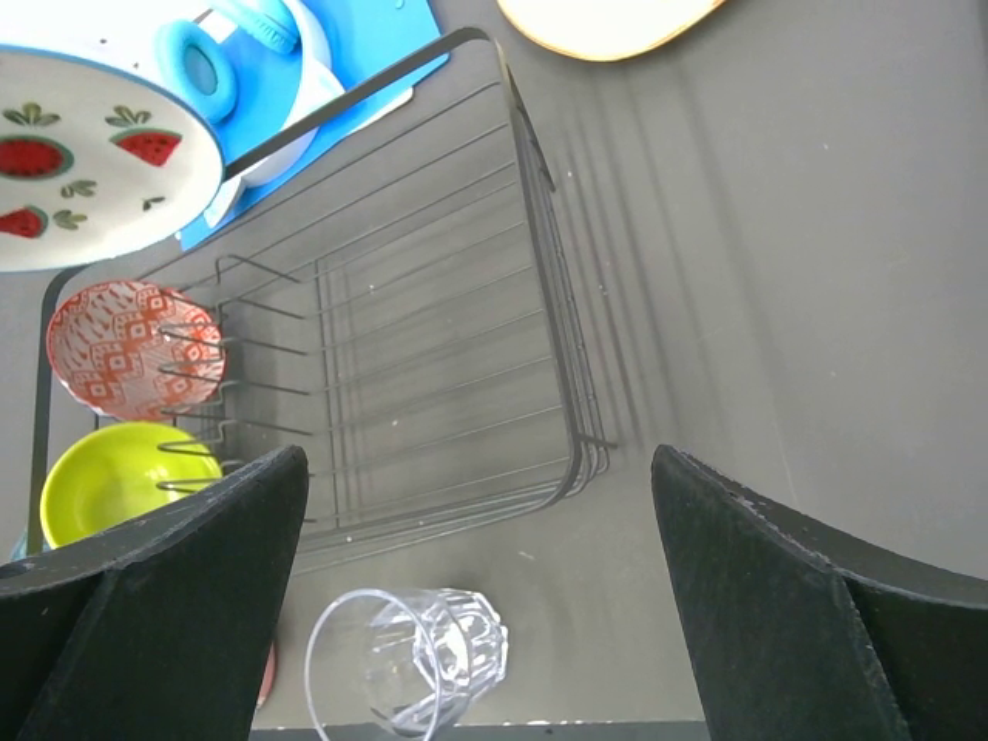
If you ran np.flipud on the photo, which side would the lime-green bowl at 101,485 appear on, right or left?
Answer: left
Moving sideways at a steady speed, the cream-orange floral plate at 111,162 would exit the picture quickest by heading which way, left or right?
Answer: left
